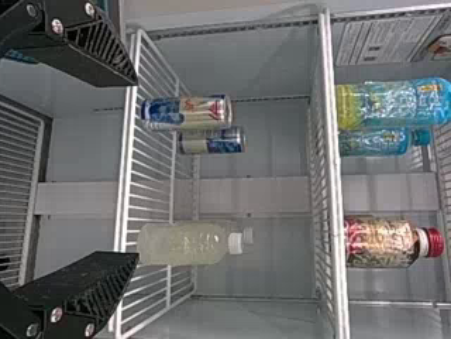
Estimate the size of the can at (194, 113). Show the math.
True size ≈ 13.9 cm
Endpoints: (140, 116), (231, 111)
Size in pixels = √((231 − 140)² + (116 − 111)²) = 91 px
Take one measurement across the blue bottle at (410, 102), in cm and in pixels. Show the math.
True size ≈ 6.1 cm
Endpoints: (410, 81), (412, 126)
Size in pixels = √((412 − 410)² + (126 − 81)²) = 45 px
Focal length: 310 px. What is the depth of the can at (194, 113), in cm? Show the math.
Depth = focal length × true size ÷ size in pixels = 310 × 13.9 ÷ 91 = 47.4 cm
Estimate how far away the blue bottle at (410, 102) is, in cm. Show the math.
Depth = focal length × true size ÷ size in pixels = 310 × 6.1 ÷ 45 = 42.0 cm
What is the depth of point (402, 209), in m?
0.678
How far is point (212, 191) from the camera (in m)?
0.748
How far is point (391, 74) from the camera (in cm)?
63.1
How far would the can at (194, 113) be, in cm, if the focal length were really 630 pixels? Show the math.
Depth = focal length × true size ÷ size in pixels = 630 × 13.9 ÷ 91 = 96.2 cm
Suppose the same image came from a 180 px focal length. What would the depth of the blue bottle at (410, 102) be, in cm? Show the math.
Depth = focal length × true size ÷ size in pixels = 180 × 6.1 ÷ 45 = 24.4 cm
